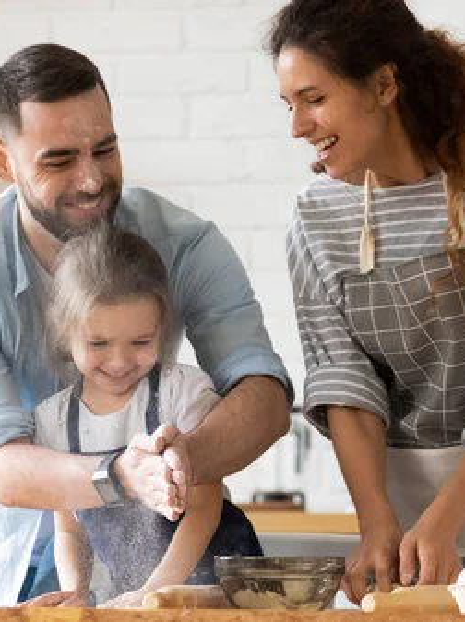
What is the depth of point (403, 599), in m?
2.475
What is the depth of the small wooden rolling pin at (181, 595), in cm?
259.4
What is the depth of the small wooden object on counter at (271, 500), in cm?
498.8
